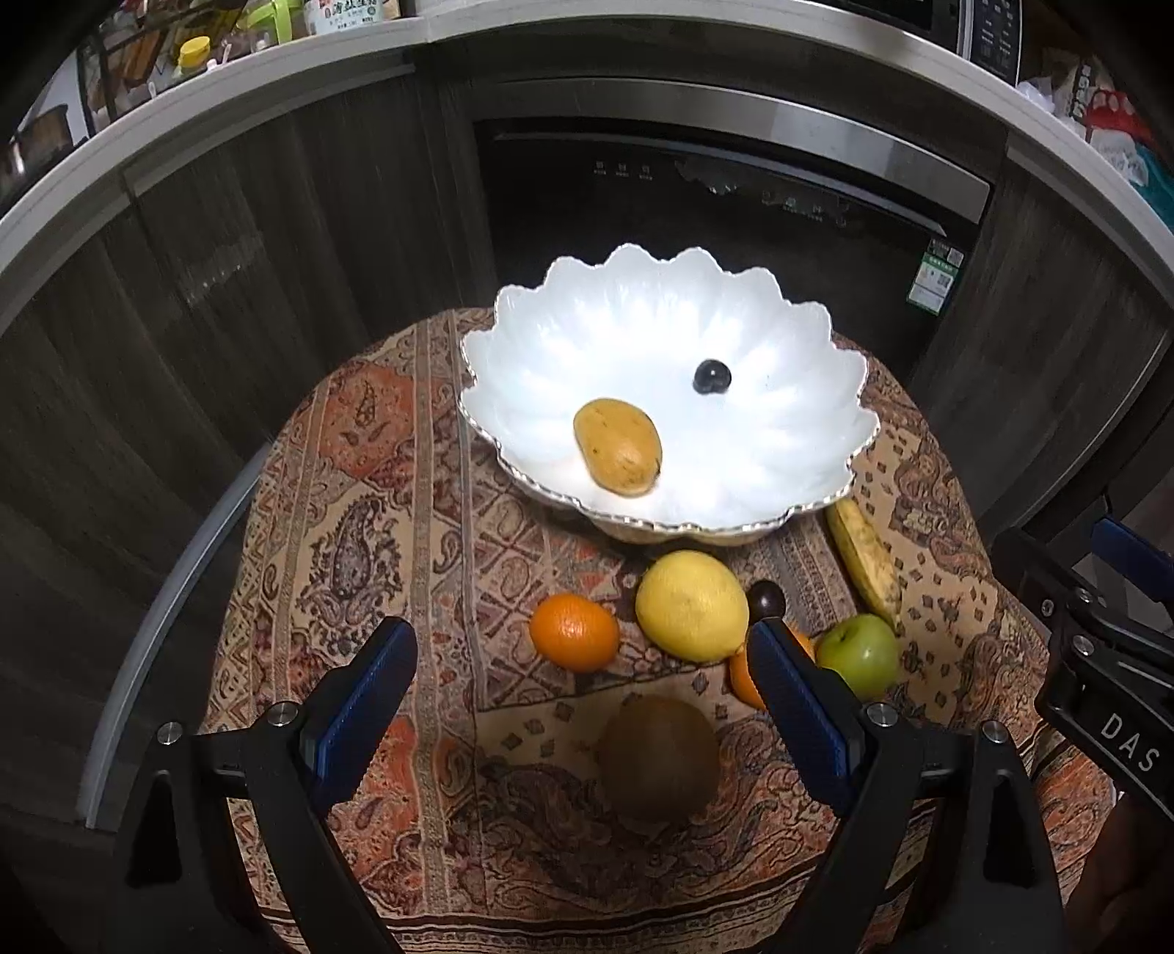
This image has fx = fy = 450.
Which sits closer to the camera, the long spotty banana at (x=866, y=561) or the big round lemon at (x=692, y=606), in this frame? the big round lemon
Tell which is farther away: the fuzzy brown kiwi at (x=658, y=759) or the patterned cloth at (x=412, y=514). the patterned cloth
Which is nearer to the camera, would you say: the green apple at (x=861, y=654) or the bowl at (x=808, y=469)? the green apple
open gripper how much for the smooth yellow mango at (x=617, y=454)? 4.9 centimetres
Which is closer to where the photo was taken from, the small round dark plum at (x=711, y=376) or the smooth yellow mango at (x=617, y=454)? the smooth yellow mango
